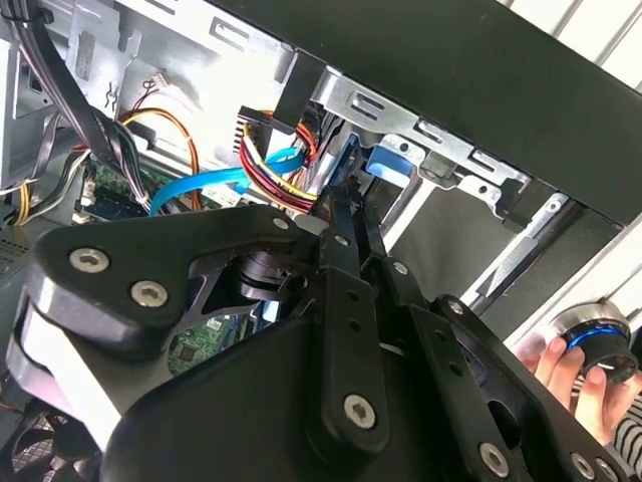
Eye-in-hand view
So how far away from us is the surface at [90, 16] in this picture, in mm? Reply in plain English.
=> Relative to the camera, the surface at [90, 16] sits at a depth of 216 millimeters.
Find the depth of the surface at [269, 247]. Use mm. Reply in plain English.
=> The distance from the camera to the surface at [269, 247] is 106 millimeters.
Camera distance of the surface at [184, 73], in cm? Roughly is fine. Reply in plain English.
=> The z-distance from the camera to the surface at [184, 73] is 29 centimeters.
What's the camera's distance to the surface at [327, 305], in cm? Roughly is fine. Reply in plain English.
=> The camera sees the surface at [327, 305] at a depth of 8 centimeters.
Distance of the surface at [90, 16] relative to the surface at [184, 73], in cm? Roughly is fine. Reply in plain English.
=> The surface at [90, 16] lies at a distance from the surface at [184, 73] of about 8 centimeters.
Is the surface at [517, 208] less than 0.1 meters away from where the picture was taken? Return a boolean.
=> False
